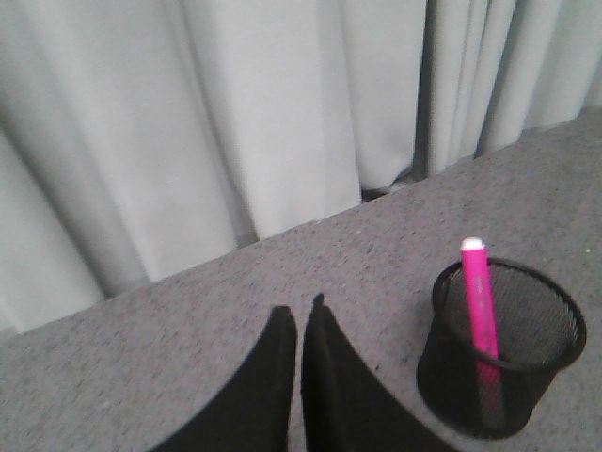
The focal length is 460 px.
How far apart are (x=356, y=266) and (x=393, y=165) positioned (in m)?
0.170

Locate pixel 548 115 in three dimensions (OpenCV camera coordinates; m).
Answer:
(0.344, -0.128, 0.652)

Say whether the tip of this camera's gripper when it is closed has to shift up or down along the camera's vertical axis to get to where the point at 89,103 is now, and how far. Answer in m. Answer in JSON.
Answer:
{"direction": "up", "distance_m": 0.100}

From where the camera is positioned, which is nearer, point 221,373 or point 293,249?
point 221,373

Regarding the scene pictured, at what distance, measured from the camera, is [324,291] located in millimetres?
417

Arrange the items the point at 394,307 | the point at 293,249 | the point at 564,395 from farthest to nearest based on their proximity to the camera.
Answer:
the point at 293,249 > the point at 394,307 > the point at 564,395

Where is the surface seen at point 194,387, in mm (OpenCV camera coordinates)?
(-80, 135, 350)

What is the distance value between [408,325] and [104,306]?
26.2cm

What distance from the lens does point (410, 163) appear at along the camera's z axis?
1.880 ft

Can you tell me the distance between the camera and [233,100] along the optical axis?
1.223 feet

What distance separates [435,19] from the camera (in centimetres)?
45.4

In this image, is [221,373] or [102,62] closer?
[102,62]

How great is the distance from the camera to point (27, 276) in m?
0.355

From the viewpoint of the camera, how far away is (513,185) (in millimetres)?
536

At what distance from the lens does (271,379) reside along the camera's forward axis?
0.256ft

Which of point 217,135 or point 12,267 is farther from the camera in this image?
point 217,135

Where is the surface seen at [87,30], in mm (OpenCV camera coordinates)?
(-125, -103, 274)

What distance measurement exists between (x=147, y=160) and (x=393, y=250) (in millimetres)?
244

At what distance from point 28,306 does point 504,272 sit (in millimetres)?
361

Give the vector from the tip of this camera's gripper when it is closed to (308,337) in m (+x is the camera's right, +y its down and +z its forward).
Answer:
(0.002, -0.006, -0.021)

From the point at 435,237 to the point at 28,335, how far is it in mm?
377

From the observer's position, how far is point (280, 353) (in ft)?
0.285

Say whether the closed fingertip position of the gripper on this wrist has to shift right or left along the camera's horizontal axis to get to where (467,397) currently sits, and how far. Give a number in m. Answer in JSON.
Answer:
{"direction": "right", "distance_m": 0.110}

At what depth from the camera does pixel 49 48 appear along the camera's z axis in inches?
11.18

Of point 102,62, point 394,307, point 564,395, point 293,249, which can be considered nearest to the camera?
point 102,62

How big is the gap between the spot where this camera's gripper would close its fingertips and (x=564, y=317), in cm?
24.1

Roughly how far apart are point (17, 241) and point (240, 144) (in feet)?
0.596
